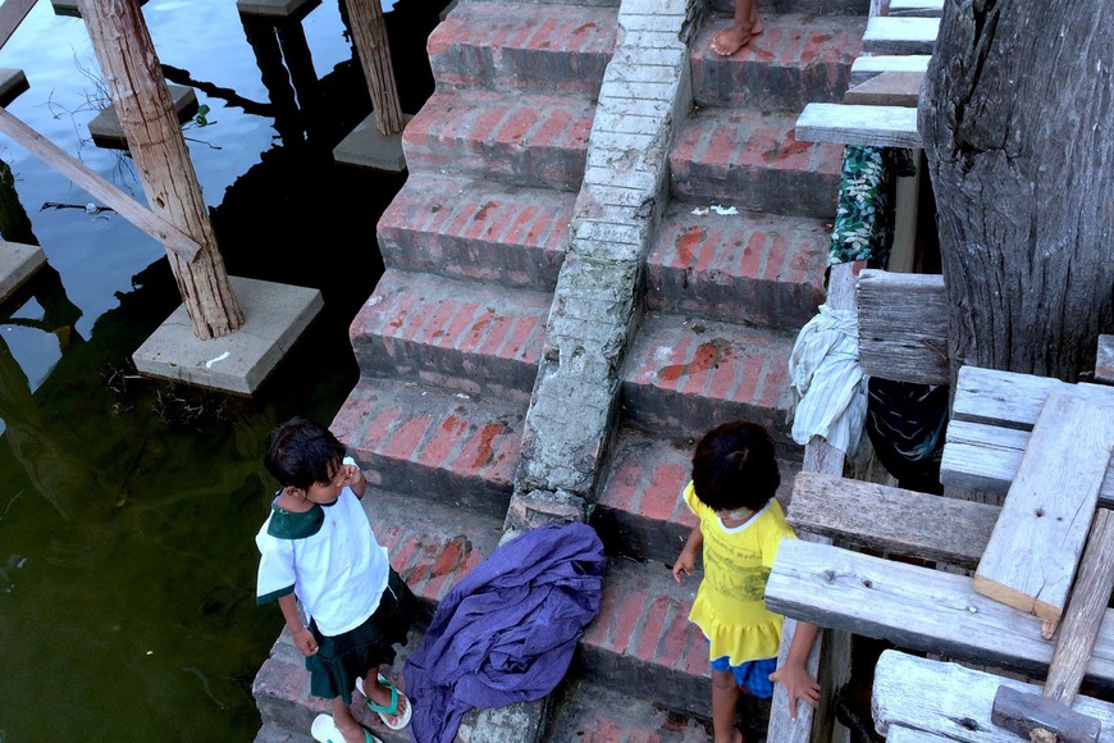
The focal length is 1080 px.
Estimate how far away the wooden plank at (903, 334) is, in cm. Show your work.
Edges: (903, 273), (903, 382)
Physical size ≈ 22.6 cm
Size in the image = 382 - 273 = 109 px
Depth = focal length · physical size / size in the image = 1080 · 22.6 / 109 = 223.9 cm
